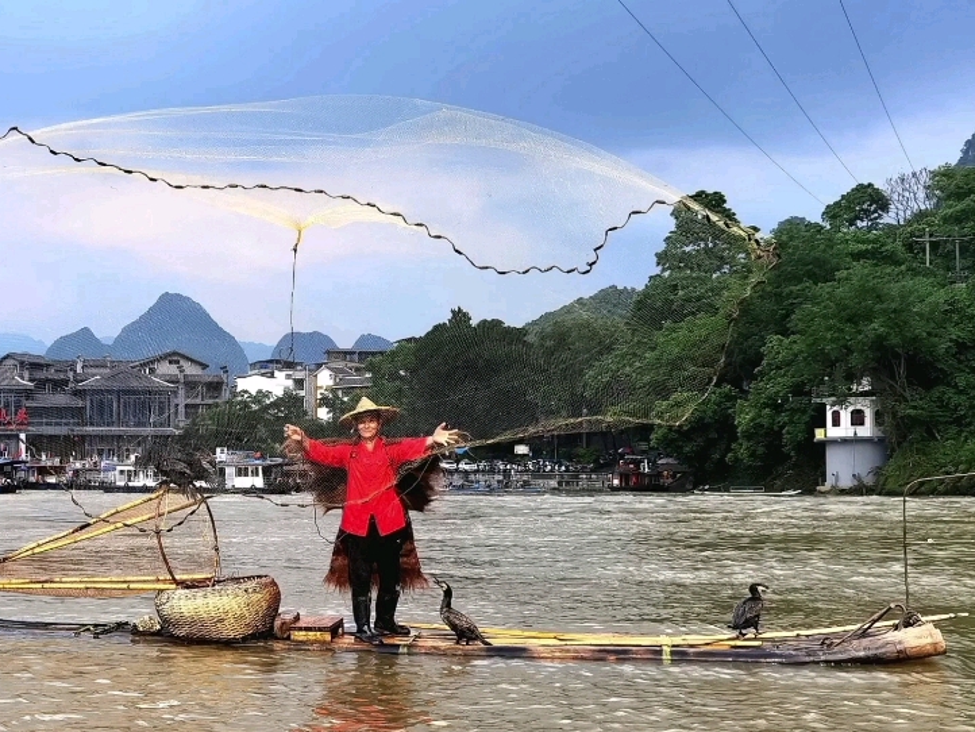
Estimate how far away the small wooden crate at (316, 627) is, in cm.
883.6
